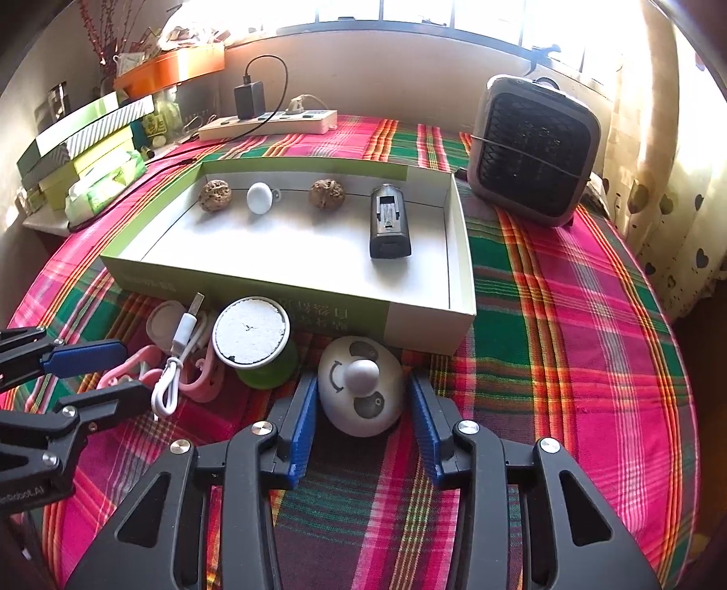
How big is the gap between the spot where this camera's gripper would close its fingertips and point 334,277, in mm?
69

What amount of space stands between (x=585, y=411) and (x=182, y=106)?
30.11 inches

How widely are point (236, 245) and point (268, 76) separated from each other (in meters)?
0.545

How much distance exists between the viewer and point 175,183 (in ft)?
0.639

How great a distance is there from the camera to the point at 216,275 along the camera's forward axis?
0.397ft

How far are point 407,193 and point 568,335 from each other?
16.7cm

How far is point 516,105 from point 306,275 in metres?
0.220

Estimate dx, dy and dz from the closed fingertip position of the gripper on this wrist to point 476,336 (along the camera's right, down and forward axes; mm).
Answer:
(63, -19, 17)

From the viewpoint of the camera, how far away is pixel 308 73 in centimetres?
43.6

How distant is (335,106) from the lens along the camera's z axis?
484 millimetres

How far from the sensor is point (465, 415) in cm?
11.8

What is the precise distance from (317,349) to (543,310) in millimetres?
147

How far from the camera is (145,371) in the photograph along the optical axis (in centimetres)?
11.3

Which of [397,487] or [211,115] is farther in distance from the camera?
[211,115]

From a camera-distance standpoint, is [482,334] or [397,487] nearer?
[397,487]

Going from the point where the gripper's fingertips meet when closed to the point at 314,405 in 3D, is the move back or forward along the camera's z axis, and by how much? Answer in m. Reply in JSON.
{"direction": "back", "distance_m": 0.026}

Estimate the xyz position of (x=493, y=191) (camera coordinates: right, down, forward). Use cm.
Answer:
(12.3, -10.6, 22.6)

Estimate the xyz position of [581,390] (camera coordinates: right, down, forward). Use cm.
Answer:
(13.1, 5.1, 12.2)

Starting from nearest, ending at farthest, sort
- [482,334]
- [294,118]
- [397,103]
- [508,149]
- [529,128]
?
[482,334]
[529,128]
[508,149]
[294,118]
[397,103]

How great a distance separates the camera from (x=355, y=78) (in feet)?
1.421

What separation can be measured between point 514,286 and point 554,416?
9.3cm

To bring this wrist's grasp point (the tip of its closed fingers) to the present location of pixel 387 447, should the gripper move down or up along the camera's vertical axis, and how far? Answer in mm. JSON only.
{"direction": "down", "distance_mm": 25}

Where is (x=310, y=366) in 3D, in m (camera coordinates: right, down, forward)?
(-0.025, 0.030, 0.133)

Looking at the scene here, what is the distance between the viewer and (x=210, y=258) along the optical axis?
18.0cm

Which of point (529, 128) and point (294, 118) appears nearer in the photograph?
point (529, 128)

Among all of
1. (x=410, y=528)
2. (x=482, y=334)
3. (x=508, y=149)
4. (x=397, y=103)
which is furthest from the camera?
(x=397, y=103)

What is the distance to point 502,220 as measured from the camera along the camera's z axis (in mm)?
223
